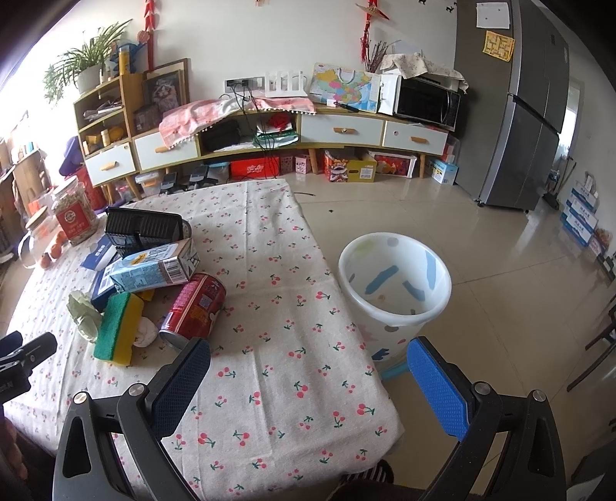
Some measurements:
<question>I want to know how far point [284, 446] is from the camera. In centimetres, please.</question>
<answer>16.9 cm or so.</answer>
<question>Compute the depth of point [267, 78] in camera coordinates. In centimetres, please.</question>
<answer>Roughly 100.2 cm from the viewpoint.</answer>
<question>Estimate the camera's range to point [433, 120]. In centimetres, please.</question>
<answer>107.0 cm from the camera.</answer>
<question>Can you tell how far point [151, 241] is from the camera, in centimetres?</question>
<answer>Roughly 24.7 cm from the viewpoint.</answer>
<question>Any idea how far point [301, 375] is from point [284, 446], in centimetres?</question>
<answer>They're about 7.6 cm apart.</answer>
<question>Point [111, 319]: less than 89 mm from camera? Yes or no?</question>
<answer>No.</answer>
